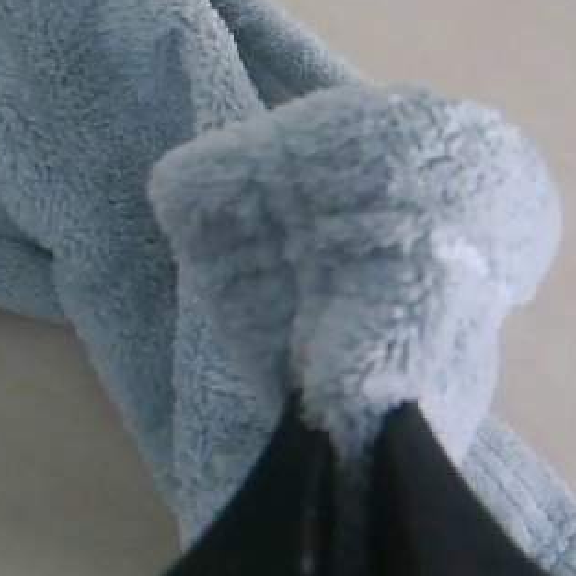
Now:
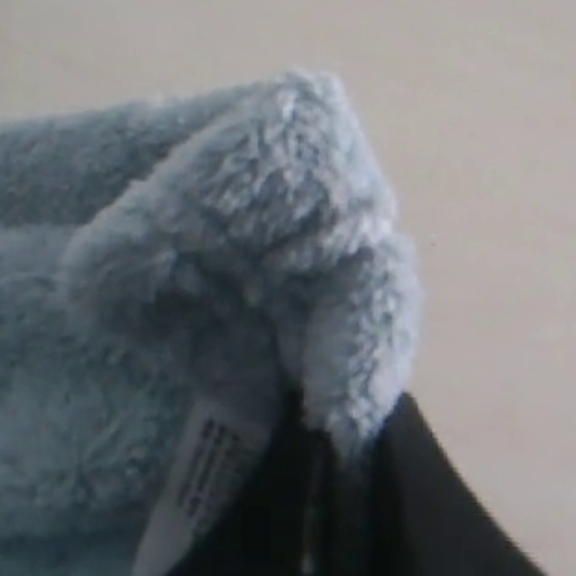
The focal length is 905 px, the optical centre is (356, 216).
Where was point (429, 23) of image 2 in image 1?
out of view
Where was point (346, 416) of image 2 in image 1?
moved
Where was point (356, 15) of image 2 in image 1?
out of view
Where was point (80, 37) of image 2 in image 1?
out of view
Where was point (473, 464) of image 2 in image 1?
out of view
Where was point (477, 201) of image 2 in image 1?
out of view
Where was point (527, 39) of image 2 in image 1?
out of view
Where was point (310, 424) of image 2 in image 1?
on the gripper
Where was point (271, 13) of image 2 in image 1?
out of view
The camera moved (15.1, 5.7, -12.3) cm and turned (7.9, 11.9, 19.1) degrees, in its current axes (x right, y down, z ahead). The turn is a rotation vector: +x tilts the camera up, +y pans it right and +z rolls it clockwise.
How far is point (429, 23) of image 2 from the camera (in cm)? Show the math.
Same point in image 1: out of view, so can't triangulate
Estimated depth ≈ 63.4 cm
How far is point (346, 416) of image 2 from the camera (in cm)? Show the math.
Same point in image 1: it moved, so can't triangulate
Estimated depth ≈ 10.5 cm
